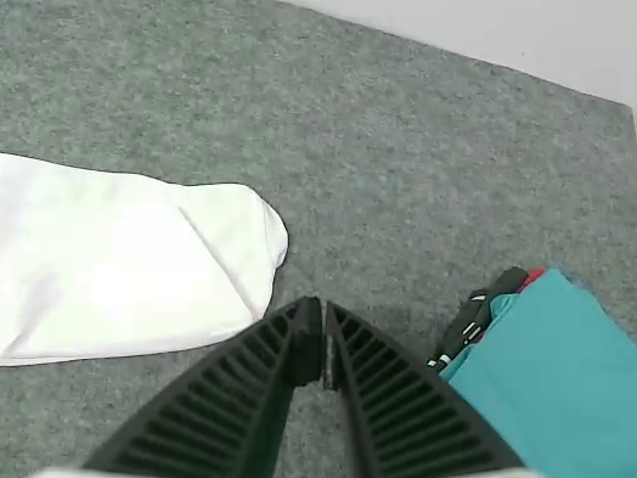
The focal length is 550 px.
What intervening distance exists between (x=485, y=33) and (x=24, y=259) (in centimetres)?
45.5

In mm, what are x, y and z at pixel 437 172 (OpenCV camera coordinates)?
(107, -60, 485)

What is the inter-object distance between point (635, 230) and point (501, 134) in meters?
0.17

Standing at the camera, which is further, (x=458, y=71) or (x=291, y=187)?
(x=458, y=71)

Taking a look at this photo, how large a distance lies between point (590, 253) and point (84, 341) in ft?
1.40

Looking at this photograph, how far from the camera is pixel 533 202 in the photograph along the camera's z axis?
50.5 cm

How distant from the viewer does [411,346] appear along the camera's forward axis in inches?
15.83

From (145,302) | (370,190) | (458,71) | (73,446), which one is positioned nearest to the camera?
(73,446)

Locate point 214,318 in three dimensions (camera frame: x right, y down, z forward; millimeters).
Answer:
(-68, 52, 369)

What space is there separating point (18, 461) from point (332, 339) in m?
0.26

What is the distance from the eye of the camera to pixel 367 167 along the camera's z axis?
463 millimetres

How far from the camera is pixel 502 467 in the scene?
0.08 metres

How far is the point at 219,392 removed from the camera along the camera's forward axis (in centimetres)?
10.0

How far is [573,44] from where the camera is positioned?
0.54 metres

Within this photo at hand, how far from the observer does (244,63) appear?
18.58 inches

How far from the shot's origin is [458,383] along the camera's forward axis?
12.96 inches

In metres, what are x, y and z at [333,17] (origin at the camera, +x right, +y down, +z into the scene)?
(0.015, -0.216, 0.531)

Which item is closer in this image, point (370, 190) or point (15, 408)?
point (15, 408)

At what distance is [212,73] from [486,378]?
31.9 centimetres

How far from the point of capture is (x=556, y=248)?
0.49 m

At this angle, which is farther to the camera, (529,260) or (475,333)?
(529,260)

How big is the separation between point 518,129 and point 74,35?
40.8 centimetres

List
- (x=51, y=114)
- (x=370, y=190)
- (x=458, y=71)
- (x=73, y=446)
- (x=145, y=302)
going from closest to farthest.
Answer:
1. (x=73, y=446)
2. (x=145, y=302)
3. (x=51, y=114)
4. (x=370, y=190)
5. (x=458, y=71)
